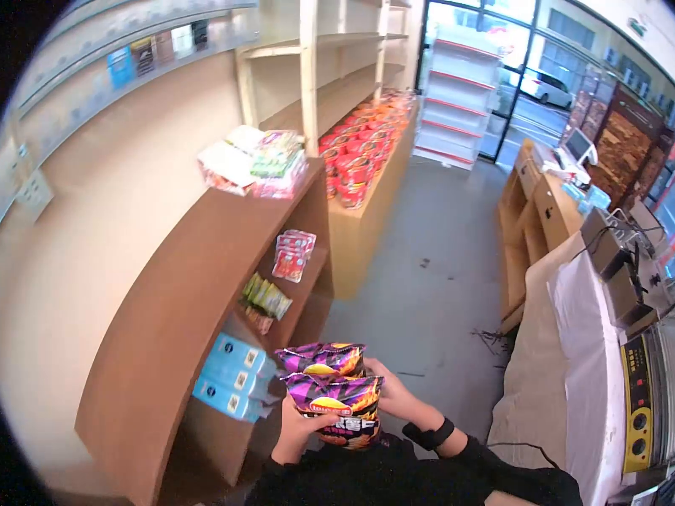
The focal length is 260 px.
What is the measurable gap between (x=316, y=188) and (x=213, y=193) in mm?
386

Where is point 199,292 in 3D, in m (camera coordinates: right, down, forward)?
(-0.319, 0.086, 0.531)

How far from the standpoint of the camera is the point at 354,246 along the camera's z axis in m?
1.24

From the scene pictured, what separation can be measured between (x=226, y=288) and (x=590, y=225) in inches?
49.65

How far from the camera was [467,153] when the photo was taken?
8.003ft

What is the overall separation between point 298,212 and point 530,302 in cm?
120.1

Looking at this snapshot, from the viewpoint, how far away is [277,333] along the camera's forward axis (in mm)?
978

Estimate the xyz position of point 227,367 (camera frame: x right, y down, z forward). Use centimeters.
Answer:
(-38.1, 37.8, 75.7)

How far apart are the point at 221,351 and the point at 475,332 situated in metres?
1.40

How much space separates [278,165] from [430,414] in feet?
2.24

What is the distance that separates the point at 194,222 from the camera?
687 millimetres

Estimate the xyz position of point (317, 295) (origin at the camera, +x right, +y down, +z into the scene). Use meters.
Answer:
(-0.106, 0.226, 1.374)

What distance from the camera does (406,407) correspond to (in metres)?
0.34

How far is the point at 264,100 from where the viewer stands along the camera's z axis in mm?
984

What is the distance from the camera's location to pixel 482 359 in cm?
129.7

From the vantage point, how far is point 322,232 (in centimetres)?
117.5

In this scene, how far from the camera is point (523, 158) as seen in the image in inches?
55.91
